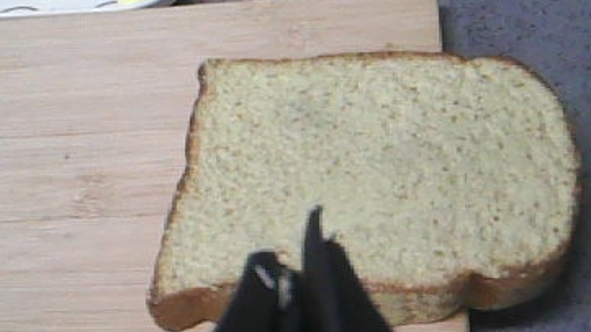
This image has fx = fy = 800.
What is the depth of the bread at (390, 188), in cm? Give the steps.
Real span: about 14.0 cm
Opposite edges: (176, 193), (577, 184)
Apparent span = sqrt((577 - 176)^2 + (193 - 184)^2) = 401 px
Distance from the camera = focal length * real span / apparent span = 800 * 14.0 / 401 = 27.9 cm
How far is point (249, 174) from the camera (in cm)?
29.8
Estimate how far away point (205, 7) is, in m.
0.40
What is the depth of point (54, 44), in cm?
39.5
